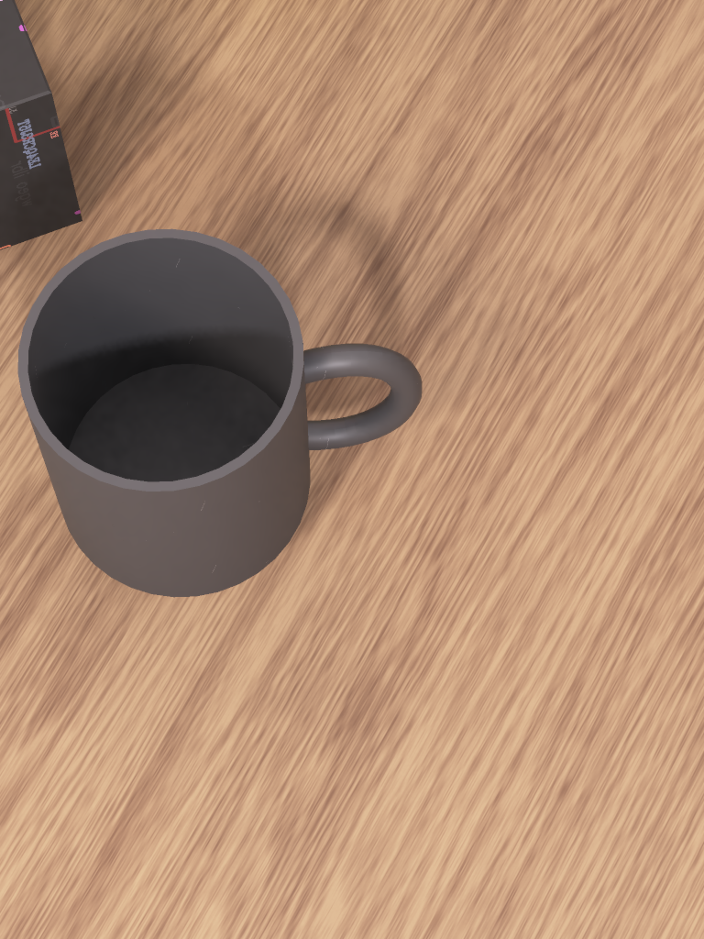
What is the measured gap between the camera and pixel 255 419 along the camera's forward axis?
0.807 metres

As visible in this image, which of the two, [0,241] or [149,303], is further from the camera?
[0,241]

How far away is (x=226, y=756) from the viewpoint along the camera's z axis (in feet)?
2.528

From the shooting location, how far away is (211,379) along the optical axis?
0.813m

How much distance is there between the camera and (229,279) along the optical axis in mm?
741

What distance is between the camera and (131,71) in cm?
86.0

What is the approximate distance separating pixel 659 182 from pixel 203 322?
17.6 cm

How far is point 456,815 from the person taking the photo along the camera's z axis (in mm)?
763

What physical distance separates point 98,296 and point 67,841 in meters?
0.172

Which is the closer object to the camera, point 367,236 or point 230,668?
point 230,668

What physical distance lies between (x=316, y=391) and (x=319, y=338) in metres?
0.019

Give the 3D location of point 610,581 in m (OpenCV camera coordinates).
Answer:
(0.085, 0.037, 0.791)

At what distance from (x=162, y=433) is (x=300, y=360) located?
108 millimetres

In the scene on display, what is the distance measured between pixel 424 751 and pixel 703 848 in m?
0.093

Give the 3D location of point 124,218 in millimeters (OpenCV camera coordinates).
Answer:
(-79, -87, 839)

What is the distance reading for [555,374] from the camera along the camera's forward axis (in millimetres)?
817

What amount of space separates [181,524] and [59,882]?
124 millimetres

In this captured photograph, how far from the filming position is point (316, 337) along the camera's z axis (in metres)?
0.822

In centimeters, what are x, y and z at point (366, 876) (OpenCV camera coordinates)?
(0.4, 12.8, 75.6)

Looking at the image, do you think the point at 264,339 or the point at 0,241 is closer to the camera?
the point at 264,339

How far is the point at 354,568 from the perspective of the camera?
0.793 m
